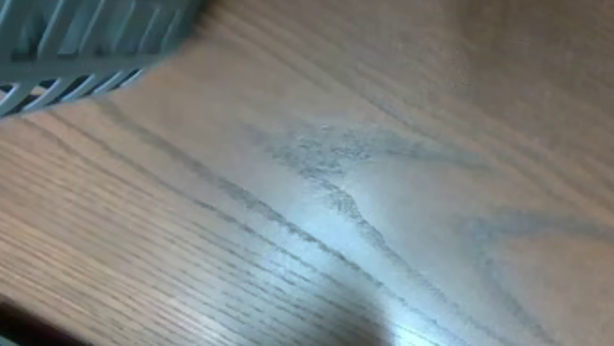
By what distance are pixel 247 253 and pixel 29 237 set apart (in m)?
0.135

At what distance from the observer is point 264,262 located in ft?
1.078

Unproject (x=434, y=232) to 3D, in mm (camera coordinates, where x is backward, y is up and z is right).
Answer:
(-305, -32, 68)

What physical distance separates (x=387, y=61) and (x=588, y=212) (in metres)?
0.129

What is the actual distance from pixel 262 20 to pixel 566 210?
0.186 meters

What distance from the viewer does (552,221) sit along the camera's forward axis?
290 millimetres

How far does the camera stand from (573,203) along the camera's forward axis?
0.286 meters

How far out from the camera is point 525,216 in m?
0.293

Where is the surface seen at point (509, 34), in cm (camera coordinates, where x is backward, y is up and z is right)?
(-28.2, 6.8, 10.0)

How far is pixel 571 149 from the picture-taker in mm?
283

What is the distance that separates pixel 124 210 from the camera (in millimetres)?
343

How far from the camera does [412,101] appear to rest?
29.7 cm

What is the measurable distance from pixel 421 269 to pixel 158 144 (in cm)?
16.1

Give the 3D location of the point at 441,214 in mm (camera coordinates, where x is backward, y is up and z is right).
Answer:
(-302, -22, 71)

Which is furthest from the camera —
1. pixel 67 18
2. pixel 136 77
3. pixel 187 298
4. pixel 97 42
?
pixel 187 298

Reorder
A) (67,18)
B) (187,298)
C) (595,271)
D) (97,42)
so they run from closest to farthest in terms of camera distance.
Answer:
(67,18) → (97,42) → (595,271) → (187,298)

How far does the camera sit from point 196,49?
1.046 ft

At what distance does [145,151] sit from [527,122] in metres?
0.207

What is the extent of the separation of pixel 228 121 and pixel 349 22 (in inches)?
3.29

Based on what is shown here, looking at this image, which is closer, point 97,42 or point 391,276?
point 97,42

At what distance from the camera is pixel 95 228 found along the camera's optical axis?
0.349 meters

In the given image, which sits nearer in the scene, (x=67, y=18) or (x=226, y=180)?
(x=67, y=18)

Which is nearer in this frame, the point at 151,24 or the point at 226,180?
the point at 151,24
